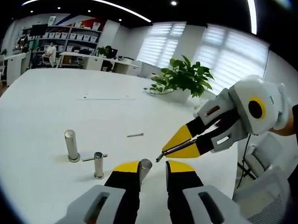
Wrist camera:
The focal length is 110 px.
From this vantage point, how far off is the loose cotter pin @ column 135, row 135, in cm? 30.4
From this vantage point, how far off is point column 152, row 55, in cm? 366.8
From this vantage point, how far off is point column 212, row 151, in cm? 12.8
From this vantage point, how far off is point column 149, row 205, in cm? 13.6
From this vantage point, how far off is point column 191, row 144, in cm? 13.3
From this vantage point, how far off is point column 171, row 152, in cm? 14.1
